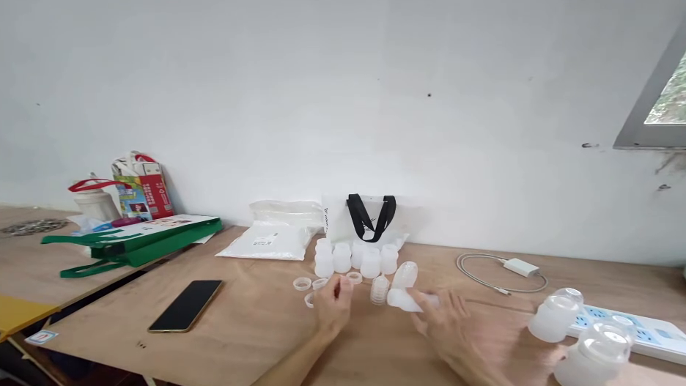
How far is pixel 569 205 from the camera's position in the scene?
699mm

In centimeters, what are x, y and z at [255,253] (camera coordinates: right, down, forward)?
(-26.5, 24.1, 68.0)

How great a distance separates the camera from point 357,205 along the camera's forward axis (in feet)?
1.966

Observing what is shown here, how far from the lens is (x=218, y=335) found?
1.311 feet

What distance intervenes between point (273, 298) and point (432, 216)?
0.571m

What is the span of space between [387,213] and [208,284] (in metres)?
0.526

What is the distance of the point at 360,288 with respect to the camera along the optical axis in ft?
1.855

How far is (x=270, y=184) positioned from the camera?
840 millimetres

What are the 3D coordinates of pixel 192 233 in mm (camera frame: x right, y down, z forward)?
(-539, 193, 810)

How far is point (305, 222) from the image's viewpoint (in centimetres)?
86.1

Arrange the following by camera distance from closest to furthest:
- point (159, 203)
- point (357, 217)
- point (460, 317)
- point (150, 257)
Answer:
point (460, 317)
point (357, 217)
point (150, 257)
point (159, 203)

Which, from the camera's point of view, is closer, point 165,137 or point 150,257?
point 150,257

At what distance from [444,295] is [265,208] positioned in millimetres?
706

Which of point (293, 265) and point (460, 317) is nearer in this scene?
point (460, 317)

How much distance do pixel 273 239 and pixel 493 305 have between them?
2.024ft

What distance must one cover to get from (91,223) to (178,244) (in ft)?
1.097

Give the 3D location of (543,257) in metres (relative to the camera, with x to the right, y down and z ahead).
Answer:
(0.636, 0.272, 0.732)

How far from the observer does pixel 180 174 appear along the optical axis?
933 mm

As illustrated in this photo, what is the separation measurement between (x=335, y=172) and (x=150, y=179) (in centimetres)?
69.7

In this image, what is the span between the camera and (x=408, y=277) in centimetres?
48.0

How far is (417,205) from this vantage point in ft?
2.532

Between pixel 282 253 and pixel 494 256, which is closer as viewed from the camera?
pixel 282 253

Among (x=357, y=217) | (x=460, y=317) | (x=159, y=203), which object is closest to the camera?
(x=460, y=317)
